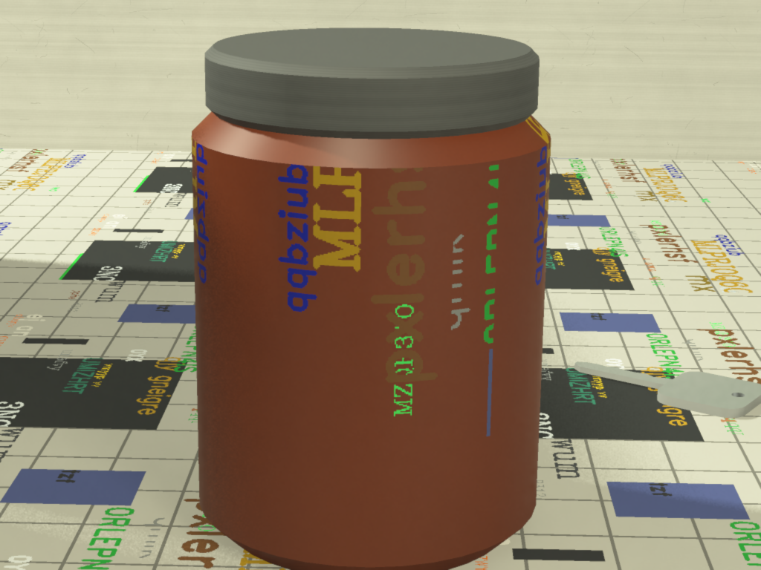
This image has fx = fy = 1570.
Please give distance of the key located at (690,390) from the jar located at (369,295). 17.3cm
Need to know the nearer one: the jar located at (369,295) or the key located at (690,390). the jar
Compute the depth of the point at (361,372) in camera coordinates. 33.4cm
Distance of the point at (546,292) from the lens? 58.3cm
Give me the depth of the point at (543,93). 82.4cm
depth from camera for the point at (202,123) 35.6cm
